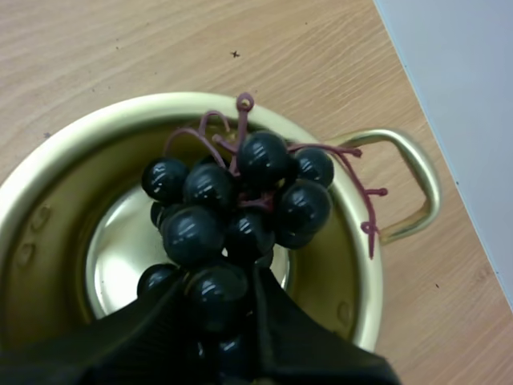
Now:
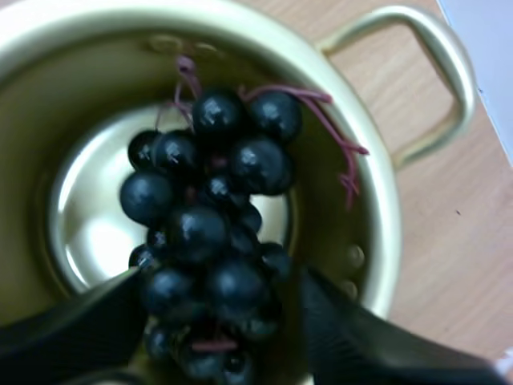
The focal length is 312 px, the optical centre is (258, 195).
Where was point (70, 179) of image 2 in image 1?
[112, 219]
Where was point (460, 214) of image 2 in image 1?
[439, 287]
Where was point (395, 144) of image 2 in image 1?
[383, 222]
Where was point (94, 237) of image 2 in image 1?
[122, 271]
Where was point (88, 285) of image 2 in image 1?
[106, 312]
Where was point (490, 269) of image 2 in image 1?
[467, 342]
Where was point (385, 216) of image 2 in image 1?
[371, 280]
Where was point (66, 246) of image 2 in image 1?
[95, 277]
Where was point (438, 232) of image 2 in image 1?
[419, 301]
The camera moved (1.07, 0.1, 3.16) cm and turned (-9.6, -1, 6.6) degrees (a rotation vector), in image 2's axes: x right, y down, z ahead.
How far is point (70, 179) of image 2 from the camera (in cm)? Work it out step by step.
Same point in image 1: (112, 219)
Lens distortion: small
Without the rotation = (112, 219) rotated by (9.6, 1, -6.6) degrees = (120, 183)
Disparity in x = 120 - 70 = 50 px
Pixels from centre = 120 - 258 = -138 px
Depth = (focal length * move right - pixels from centre * move ahead) / disparity = (312 * 1.07 - (-138) * 3.16) / 50 = (333.84 - (-436.08)) / 50 = 769.92 / 50 = 15.4 cm
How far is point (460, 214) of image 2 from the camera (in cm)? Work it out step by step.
Same point in image 1: (439, 287)
Lens distortion: small
Without the rotation = (439, 287) rotated by (9.6, 1, -6.6) degrees = (447, 212)
Disparity in x = 447 - 460 = -13 px
Pixels from centre = 447 - 258 = 189 px
Depth = (focal length * move right - pixels from centre * move ahead) / disparity = (312 * 1.07 - 189 * 3.16) / (-13) = (333.84 - 597.24) / (-13) = -263.4 / (-13) = 20.3 cm
